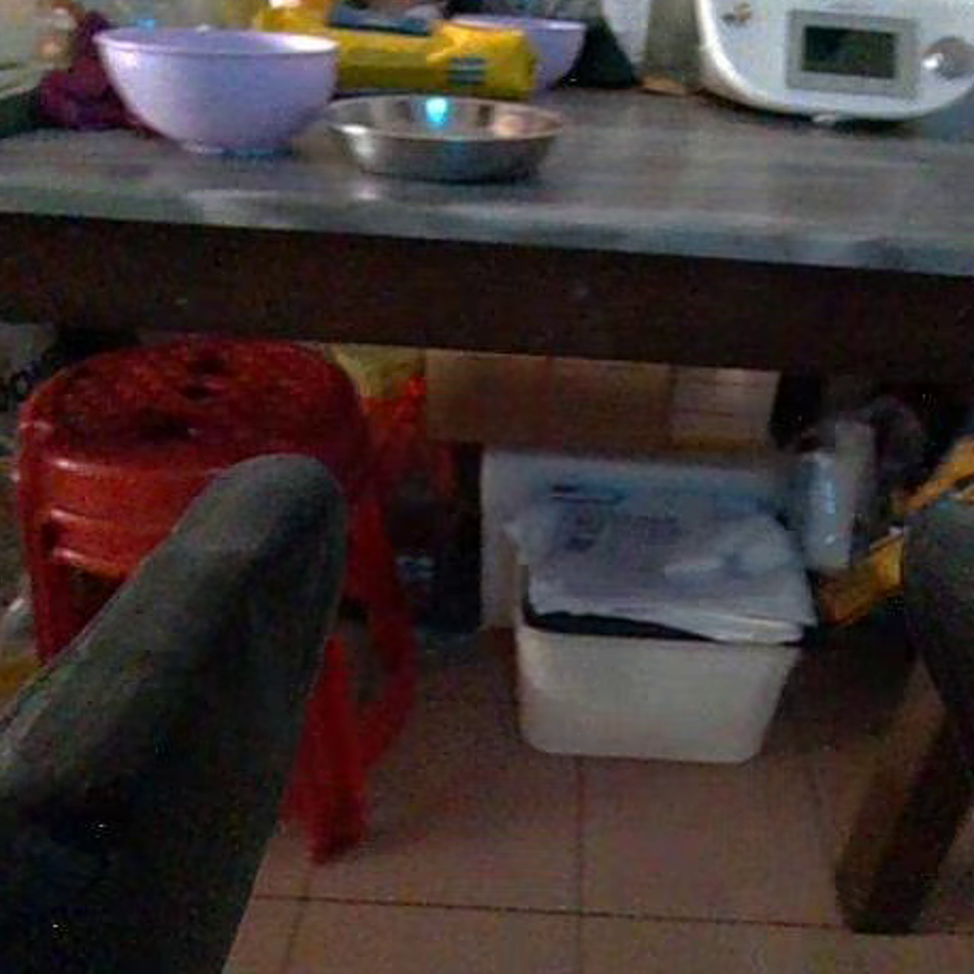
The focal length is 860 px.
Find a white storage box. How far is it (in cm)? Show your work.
Location: (597, 695)
Edges: (518, 682), (775, 711)
Size in pixels = sqrt((775 - 518)^2 + (711 - 682)^2) = 259 px
Real size: about 29.4 cm
Distance from the camera = focal length * real size / size in pixels = 860 * 29.4 / 259 = 97.6 cm
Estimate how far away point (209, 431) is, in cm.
75.3
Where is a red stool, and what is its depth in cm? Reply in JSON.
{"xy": [124, 435], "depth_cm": 73.5}
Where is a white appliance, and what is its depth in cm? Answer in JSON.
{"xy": [840, 35], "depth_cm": 81.9}
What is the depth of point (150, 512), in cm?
70.4
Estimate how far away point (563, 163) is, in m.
0.587
